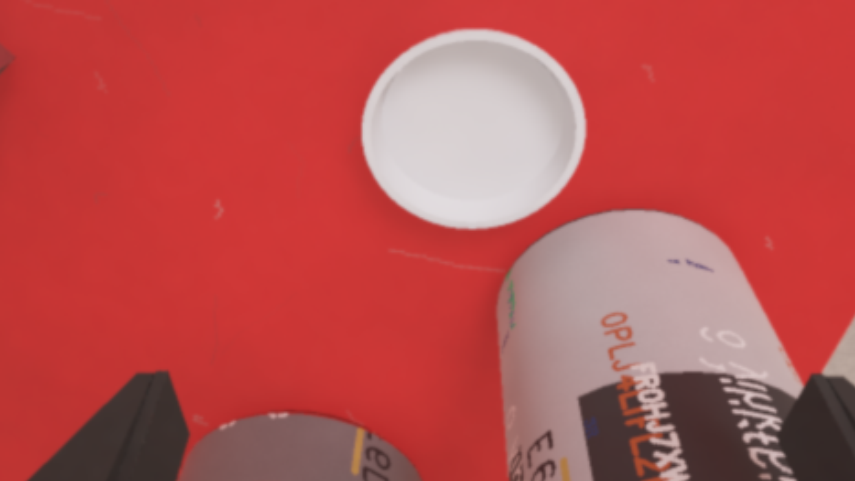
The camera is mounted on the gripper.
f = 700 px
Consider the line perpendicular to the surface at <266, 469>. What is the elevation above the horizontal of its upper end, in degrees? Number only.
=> 0
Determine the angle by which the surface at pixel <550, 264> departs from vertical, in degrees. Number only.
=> 0
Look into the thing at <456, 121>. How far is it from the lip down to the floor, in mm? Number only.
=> 7
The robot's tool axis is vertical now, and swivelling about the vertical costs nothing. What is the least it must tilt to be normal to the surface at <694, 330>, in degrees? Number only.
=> 90
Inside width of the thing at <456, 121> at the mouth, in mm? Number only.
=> 47
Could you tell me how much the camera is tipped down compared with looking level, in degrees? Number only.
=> 53
